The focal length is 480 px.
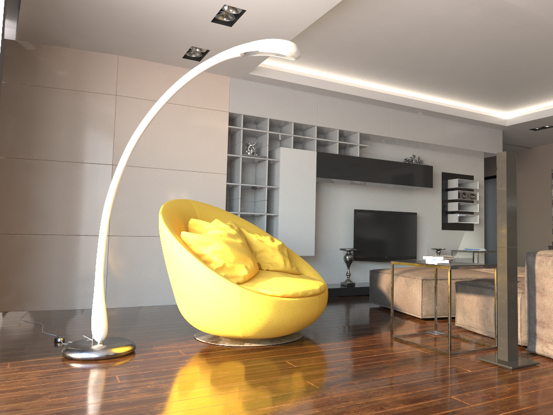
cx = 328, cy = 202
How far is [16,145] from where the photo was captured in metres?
4.38

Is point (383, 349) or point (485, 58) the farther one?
point (485, 58)

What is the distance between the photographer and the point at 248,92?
544cm

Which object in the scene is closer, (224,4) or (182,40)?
(224,4)

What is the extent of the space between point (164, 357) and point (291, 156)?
3.27 m

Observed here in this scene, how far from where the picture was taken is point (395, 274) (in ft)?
15.3

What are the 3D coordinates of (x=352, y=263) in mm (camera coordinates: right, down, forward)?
(330, 830, 6505)

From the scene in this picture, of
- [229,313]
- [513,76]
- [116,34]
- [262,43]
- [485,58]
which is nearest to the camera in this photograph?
[262,43]

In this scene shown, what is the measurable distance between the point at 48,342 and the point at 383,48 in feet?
12.9

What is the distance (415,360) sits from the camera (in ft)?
9.39

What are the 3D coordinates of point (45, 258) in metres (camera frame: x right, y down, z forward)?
(-2.63, 0.52, 4.41)

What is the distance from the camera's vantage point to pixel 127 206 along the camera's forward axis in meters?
4.72

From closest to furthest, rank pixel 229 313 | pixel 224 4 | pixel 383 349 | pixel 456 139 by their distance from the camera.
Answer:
pixel 229 313 → pixel 383 349 → pixel 224 4 → pixel 456 139

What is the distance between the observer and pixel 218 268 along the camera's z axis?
302cm

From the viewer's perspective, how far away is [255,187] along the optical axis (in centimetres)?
552

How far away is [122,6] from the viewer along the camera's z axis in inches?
147

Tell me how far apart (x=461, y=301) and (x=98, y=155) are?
3.63 m

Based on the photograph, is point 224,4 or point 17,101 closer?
point 224,4

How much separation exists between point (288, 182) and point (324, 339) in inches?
103

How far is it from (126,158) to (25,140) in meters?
2.21

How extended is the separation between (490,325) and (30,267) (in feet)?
13.2

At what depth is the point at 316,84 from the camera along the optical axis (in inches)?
223

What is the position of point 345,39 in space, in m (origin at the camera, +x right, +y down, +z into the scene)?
(0.17, -1.62, 4.73)
